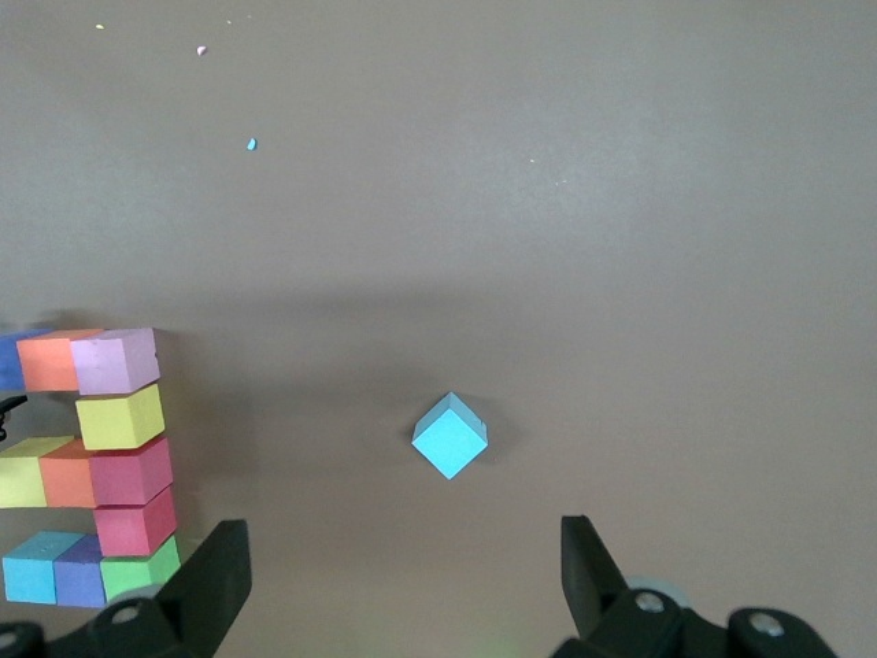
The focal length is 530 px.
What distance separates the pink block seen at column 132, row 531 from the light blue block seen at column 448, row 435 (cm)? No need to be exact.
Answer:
Approximately 39 cm.
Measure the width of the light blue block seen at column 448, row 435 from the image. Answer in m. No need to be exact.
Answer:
Approximately 0.07 m.
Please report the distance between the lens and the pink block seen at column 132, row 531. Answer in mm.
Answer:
Approximately 612 mm.
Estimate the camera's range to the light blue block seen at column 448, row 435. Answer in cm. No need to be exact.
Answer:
Approximately 57 cm.
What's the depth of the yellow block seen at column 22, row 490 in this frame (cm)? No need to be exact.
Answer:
Approximately 61 cm.
